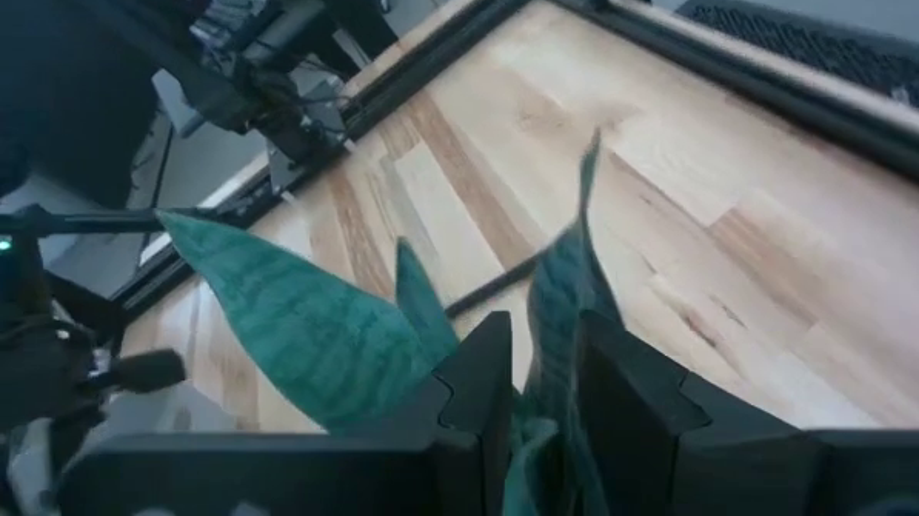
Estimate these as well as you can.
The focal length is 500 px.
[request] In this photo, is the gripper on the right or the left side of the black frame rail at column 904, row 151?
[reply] left
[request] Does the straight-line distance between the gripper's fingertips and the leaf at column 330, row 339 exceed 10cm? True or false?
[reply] false
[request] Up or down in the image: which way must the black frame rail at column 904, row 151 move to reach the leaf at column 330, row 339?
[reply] down
